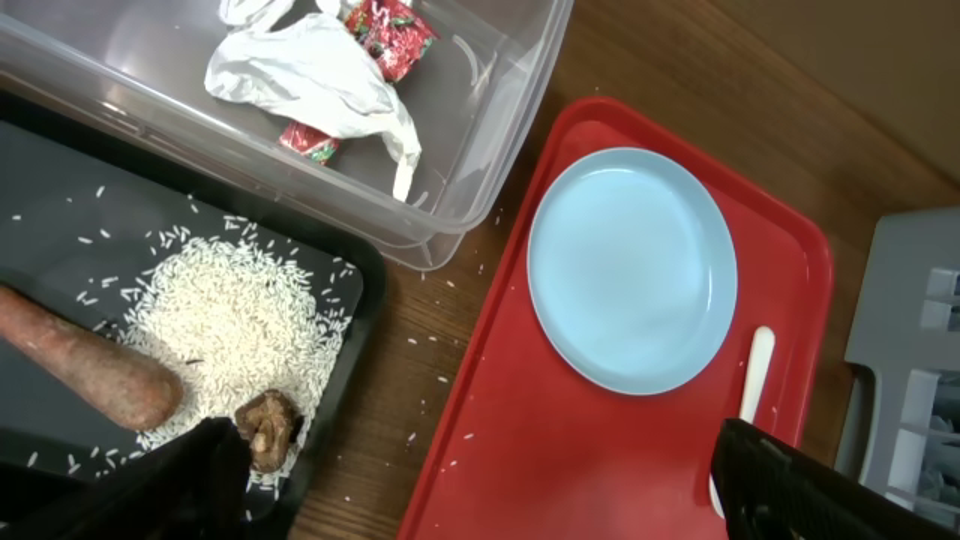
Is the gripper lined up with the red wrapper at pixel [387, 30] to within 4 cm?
No.

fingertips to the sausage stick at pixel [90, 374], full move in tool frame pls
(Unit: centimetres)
19.8 cm left, 8.3 cm down, 12.6 cm forward.

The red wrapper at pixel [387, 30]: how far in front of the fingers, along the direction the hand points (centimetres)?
27.5 cm.

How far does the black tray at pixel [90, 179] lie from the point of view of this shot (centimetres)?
27.3 cm.

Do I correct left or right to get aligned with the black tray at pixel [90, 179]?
Left.

